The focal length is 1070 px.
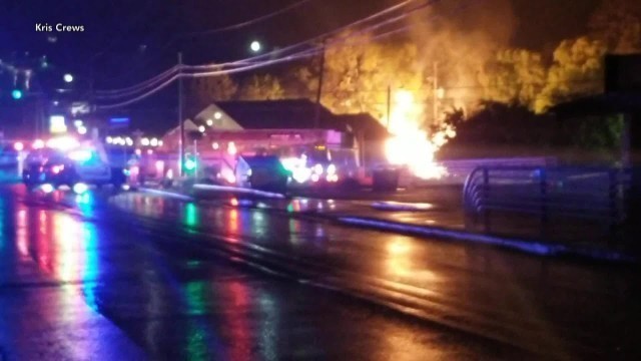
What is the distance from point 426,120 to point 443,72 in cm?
358

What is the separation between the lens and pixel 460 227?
22.9 meters

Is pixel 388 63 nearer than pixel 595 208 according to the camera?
No

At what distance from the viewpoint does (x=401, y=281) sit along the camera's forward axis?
15.0 m

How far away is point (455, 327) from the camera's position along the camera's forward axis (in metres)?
11.2

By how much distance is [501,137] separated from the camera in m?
63.2

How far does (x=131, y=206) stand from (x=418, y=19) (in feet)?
134

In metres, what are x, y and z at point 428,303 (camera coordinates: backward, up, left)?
(-12.82, -1.47, -1.29)

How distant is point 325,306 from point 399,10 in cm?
5512

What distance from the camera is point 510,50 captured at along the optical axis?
221 feet

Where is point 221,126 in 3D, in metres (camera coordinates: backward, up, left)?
(-75.50, 3.78, 6.95)

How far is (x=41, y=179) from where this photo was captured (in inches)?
1930

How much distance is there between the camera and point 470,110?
71688 millimetres

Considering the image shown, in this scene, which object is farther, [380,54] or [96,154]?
[380,54]

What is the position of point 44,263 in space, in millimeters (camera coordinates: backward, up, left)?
(-17516, -1351, 4511)

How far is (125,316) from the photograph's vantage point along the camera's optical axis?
12.1m

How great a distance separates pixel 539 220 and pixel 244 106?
55.7 m

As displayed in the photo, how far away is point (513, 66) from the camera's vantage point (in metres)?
67.1

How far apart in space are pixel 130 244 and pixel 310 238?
3.70 metres

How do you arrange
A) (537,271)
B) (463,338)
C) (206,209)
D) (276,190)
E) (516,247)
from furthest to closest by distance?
1. (276,190)
2. (206,209)
3. (516,247)
4. (537,271)
5. (463,338)

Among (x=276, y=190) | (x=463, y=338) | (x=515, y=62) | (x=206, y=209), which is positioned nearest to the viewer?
(x=463, y=338)

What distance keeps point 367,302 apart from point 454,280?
8.03 feet

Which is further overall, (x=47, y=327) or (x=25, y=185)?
(x=25, y=185)
